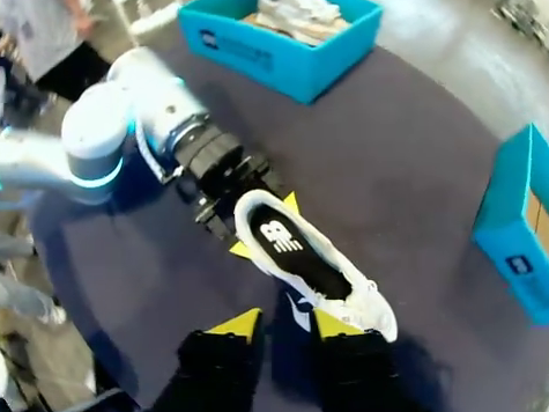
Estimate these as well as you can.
> How far off is the surface at (400,313) from whoever took this picture?
(1) 117 millimeters
(2) 232 millimeters
(3) 326 millimeters
(4) 165 millimeters
3
> How far from the surface at (400,313) is the dark insole @ (301,255)?
(1) 196 millimeters
(2) 50 millimeters
(3) 99 millimeters
1
> How much distance separates the camera from the dark insole @ (301,255)?
(1) 321 millimeters
(2) 189 millimeters
1
> How far away does the surface at (115,240) sit from the point where this was shot?
(1) 852 millimeters
(2) 379 millimeters
(3) 568 millimeters
(4) 1277 millimeters
2
> I'd like the distance from the camera to the surface at (437,263).
(1) 345 millimeters
(2) 496 millimeters
(3) 712 millimeters
1
> Please tell me whether the surface at (349,16) or the surface at (110,243) is farther from the camera.
(1) the surface at (110,243)
(2) the surface at (349,16)
2
> Check whether the distance from the camera to the surface at (215,120) exceeds 900 millimeters.
(1) No
(2) Yes
1
> What's the depth to the surface at (150,254)?
(1) 1957 millimeters
(2) 1122 millimeters
(3) 644 millimeters
(4) 369 millimeters
4
